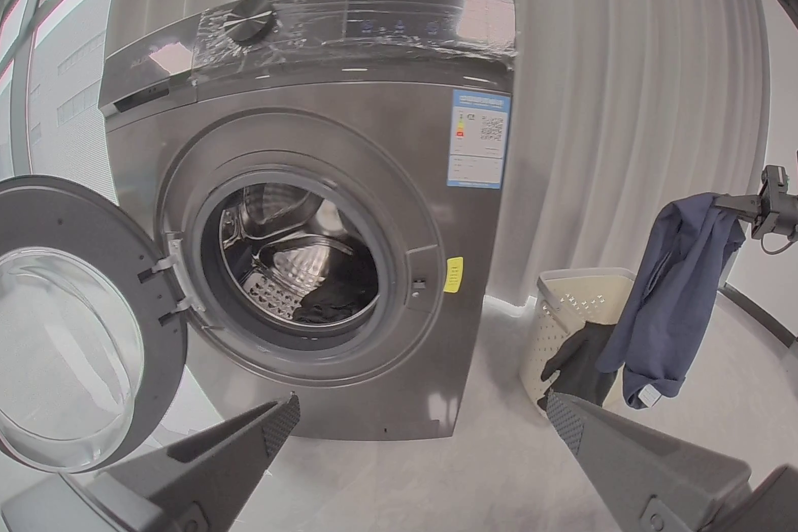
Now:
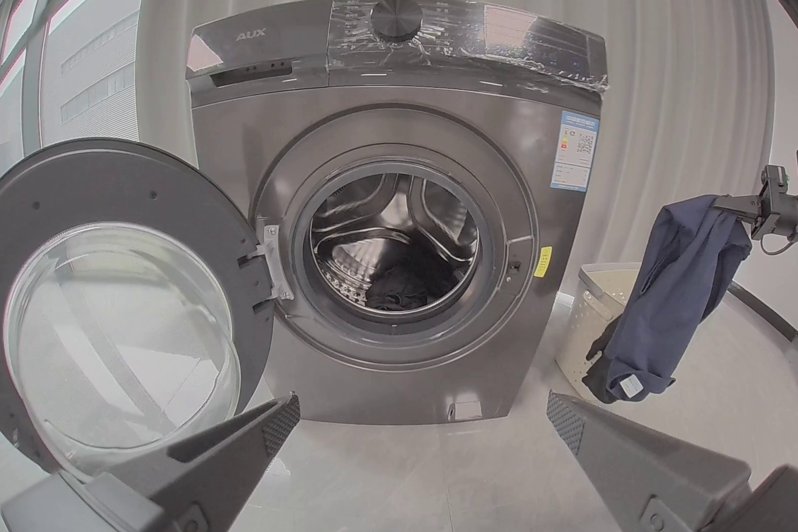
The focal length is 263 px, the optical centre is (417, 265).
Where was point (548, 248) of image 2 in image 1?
[458, 259]
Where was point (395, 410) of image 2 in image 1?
[326, 425]
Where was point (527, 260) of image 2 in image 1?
[434, 272]
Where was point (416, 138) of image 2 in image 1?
[285, 143]
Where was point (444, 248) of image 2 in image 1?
hidden
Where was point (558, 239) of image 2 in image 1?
[467, 248]
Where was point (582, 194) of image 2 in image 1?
[495, 191]
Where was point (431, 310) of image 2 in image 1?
[347, 324]
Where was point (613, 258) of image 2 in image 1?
[590, 263]
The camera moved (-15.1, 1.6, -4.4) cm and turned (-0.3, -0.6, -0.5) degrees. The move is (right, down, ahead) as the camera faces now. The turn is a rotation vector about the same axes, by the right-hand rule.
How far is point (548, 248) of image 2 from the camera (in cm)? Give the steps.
Match in image 1: (458, 259)
Lens distortion: too large to triangulate
Depth ≈ 39.5 cm
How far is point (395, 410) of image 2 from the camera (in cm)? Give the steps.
Match in image 1: (326, 425)
Lens distortion: too large to triangulate
Depth ≈ 56.9 cm
